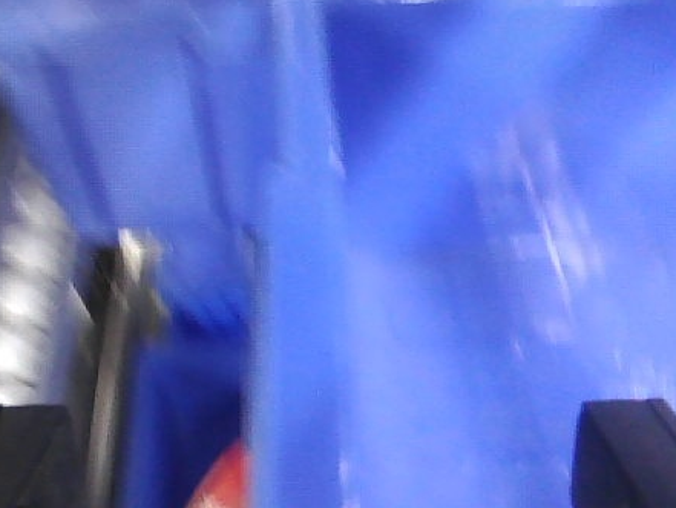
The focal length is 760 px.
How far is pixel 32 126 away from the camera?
0.397 m

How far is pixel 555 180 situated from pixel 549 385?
0.112m

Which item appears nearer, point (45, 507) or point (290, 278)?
point (45, 507)

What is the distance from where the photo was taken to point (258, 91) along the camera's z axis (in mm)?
374

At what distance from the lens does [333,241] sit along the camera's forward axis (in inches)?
8.82

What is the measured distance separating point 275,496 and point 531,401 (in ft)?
0.780

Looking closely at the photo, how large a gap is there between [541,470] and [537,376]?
0.051 metres

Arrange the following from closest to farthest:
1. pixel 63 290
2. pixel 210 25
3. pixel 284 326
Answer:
1. pixel 284 326
2. pixel 210 25
3. pixel 63 290

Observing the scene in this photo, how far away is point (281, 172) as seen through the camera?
0.772 feet

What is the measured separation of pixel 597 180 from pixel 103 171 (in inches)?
10.85

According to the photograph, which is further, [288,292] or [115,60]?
[115,60]

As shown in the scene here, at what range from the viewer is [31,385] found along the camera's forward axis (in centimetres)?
43.3

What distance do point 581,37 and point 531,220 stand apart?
0.412 ft

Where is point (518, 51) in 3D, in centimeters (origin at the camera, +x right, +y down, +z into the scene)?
(8.0, -9.0, 33.8)

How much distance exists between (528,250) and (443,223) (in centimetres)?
5.4

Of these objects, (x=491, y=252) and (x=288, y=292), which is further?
(x=491, y=252)

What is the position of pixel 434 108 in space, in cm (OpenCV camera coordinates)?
(4.6, -7.0, 36.3)

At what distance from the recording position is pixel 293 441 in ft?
0.581

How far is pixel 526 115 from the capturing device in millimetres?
371

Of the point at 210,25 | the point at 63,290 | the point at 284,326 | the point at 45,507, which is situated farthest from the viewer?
the point at 63,290

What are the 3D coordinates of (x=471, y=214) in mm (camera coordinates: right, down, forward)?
(73, -22, 419)

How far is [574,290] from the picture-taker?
421mm

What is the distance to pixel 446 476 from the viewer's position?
0.353 metres
